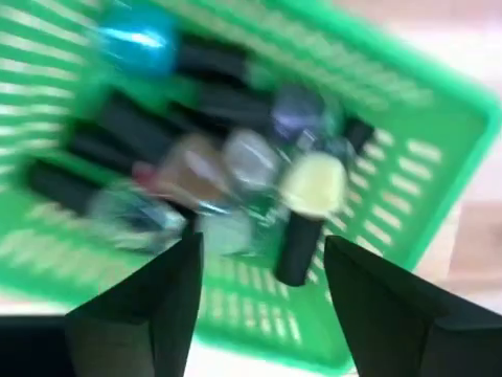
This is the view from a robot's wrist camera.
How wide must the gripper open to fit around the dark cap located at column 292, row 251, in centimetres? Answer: 1.3 cm
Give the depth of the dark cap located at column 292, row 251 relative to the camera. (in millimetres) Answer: 137 mm
